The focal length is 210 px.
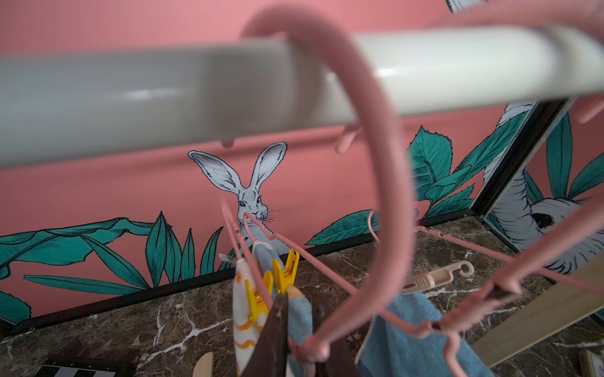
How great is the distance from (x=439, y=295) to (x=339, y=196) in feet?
0.926

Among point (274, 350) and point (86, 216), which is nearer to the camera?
point (274, 350)

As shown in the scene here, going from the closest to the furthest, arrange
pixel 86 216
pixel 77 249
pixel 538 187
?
pixel 86 216 < pixel 77 249 < pixel 538 187

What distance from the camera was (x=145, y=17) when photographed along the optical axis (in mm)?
244

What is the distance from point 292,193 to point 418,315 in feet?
0.942

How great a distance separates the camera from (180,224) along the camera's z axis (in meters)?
0.415

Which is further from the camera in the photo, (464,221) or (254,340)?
(464,221)

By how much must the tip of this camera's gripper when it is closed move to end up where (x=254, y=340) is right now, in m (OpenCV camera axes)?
(-0.042, 0.095, 0.113)

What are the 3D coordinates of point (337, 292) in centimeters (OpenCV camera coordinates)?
(8.6, 21.9, 45.0)

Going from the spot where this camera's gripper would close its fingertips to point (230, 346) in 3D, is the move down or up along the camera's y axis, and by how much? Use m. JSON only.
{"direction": "down", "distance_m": 0.229}

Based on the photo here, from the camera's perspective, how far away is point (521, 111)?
47.6 cm

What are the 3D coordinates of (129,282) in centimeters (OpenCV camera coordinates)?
(-36.6, 20.5, 46.3)

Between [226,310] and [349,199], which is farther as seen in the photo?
[349,199]

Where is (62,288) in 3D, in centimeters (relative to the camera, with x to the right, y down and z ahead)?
(-47.2, 20.1, 42.4)

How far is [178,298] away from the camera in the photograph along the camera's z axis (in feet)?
1.474

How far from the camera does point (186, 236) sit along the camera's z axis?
0.434 meters

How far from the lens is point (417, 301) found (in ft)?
0.736

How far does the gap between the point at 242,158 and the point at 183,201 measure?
0.135m

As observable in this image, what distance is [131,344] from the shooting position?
0.391m

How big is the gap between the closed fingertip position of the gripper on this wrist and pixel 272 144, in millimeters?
307

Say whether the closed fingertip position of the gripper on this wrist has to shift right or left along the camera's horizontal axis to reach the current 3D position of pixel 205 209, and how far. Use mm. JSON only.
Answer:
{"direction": "left", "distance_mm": 178}

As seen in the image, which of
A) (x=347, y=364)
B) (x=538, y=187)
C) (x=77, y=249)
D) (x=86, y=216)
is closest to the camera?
(x=347, y=364)

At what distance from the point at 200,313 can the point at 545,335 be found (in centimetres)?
51.2

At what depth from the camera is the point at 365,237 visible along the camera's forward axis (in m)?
0.574

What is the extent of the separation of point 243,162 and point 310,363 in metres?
0.341

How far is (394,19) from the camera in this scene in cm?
31.3

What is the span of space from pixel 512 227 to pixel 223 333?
779 mm
